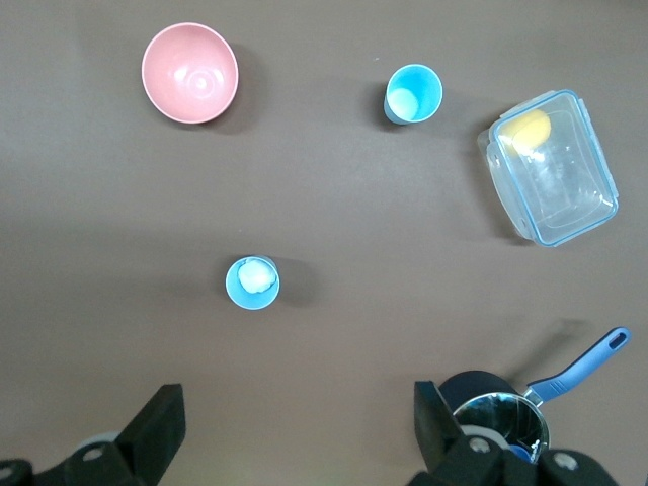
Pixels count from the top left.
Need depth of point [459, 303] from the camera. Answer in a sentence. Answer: It's about 658 millimeters away.
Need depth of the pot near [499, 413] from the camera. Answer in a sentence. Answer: It's about 620 millimeters away.
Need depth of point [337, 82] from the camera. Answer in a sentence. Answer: It's about 604 millimeters away.
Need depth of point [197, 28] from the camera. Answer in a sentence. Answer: It's about 553 millimeters away.
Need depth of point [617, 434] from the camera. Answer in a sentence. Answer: It's about 696 millimeters away.
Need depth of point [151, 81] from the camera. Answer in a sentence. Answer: It's about 567 millimeters away.
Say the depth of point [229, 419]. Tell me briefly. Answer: Roughly 681 millimeters.
